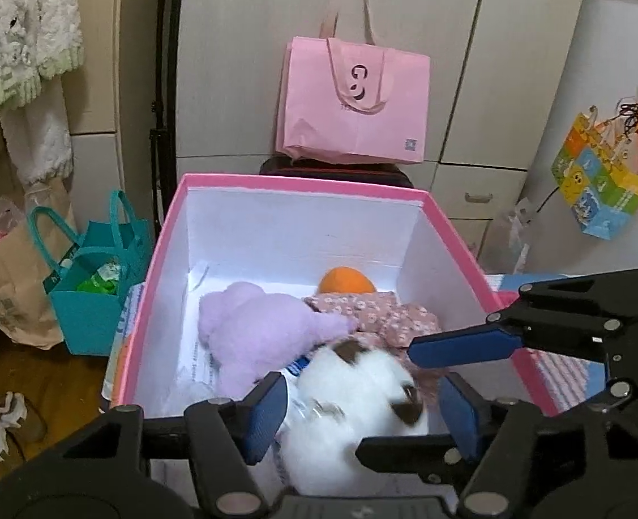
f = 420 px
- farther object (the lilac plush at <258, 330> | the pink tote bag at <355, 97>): the pink tote bag
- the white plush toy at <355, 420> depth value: 0.18 metres
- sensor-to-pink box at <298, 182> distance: 0.33 metres
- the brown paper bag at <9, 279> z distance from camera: 0.75 metres
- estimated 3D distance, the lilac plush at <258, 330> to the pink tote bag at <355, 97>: 0.72 metres
